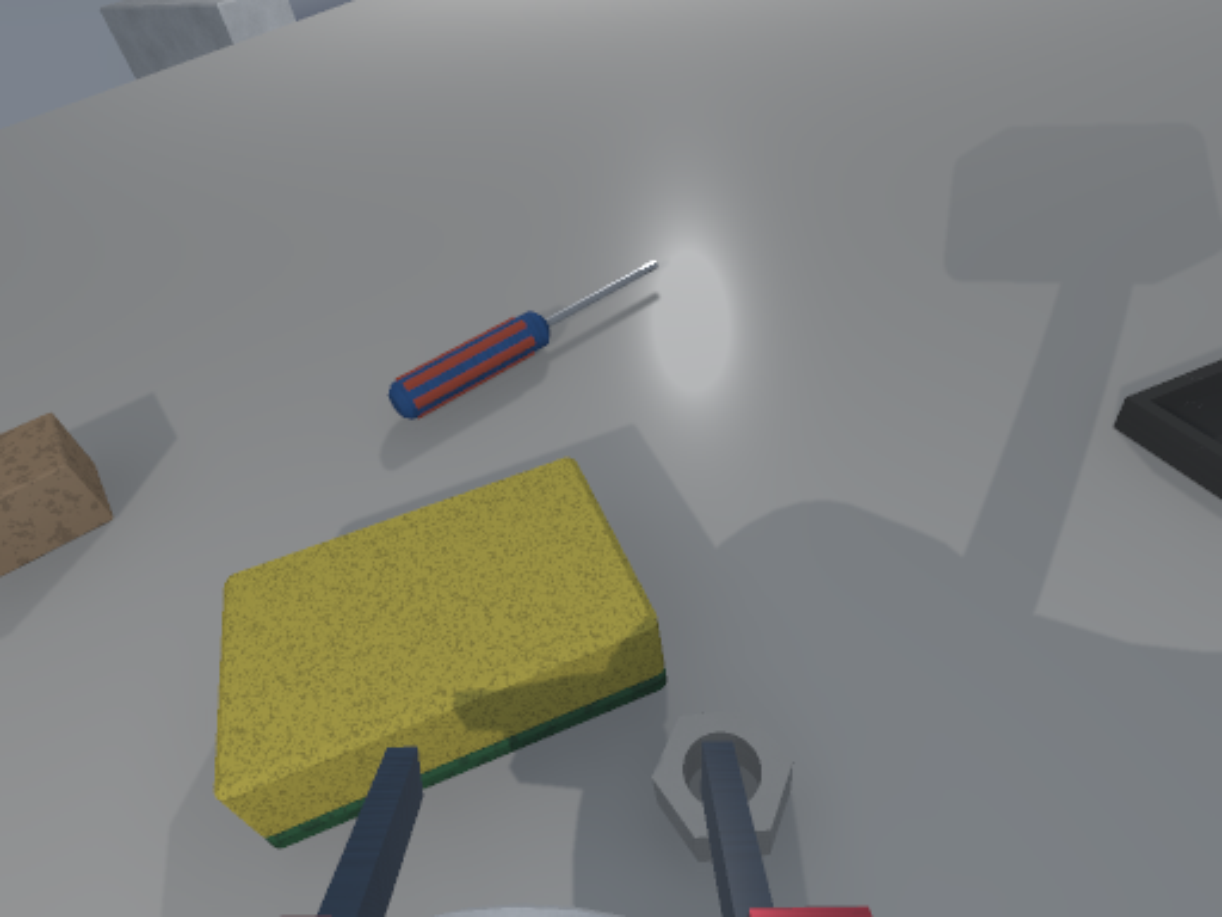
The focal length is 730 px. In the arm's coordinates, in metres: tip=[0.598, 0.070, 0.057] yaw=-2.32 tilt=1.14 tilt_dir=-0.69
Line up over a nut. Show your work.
Nut: pixel (750, 758)
Where the gripper would land if lowered vertically: (588, 836)
Gap right in the picture ≈ 0.037 m
Gap up in the picture ≈ 0.011 m
Picture right, in the arm's axes = (cos(yaw), sin(yaw)) = (cos(-2.32), sin(-2.32)) = (-0.681, -0.732)
Picture up, in the arm's axes = (-sin(yaw), cos(yaw)) = (0.732, -0.681)
Move = gap right * picture right + gap up * picture up = 0.037 * (-0.681, -0.732) + 0.011 * (0.732, -0.681) = (-0.017, -0.035) m
New position = tip + move = (0.598, 0.070) + (-0.017, -0.035) = (0.581, 0.035) m
Length of the move = sqrt((-0.017)^2 + (-0.035)^2) = 0.039 m
Already lined up (within 0.02 m)? 0.039 >= 0.02, so no
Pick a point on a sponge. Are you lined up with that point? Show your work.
Sponge: pixel (426, 648)
Where the gripper would land if lowered vertically: (588, 836)
Gap right in the picture ≈ -0.033 m
Gap up in the picture ≈ 0.032 m
Picture right, in the arm's axes = (cos(yaw), sin(yaw)) = (cos(-2.32), sin(-2.32)) = (-0.681, -0.732)
Picture up, in the arm's axes = (-sin(yaw), cos(yaw)) = (0.732, -0.681)
Move = gap right * picture right + gap up * picture up = -0.033 * (-0.681, -0.732) + 0.032 * (0.732, -0.681) = (0.046, 0.002) m
New position = tip + move = (0.598, 0.070) + (0.046, 0.002) = (0.644, 0.072) m
Length of the move = sqrt(0.046^2 + 0.002^2) = 0.046 m
Lined up (within 0.02 m)? 0.046 >= 0.02, so no
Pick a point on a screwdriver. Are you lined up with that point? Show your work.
Screwdriver: pixel (485, 357)
Where the gripper would land if lowered vertically: (588, 836)
Gap right in the picture ≈ -0.040 m
Gap up in the picture ≈ 0.173 m
Picture right, in the arm's axes = (cos(yaw), sin(yaw)) = (cos(-2.32), sin(-2.32)) = (-0.681, -0.732)
Picture up, in the arm's axes = (-sin(yaw), cos(yaw)) = (0.732, -0.681)
Move = gap right * picture right + gap up * picture up = -0.040 * (-0.681, -0.732) + 0.173 * (0.732, -0.681) = (0.154, -0.089) m
New position = tip + move = (0.598, 0.070) + (0.154, -0.089) = (0.752, -0.019) m
Length of the move = sqrt(0.154^2 + (-0.089)^2) = 0.178 m
Lined up (within 0.02 m)? 0.178 >= 0.02, so no
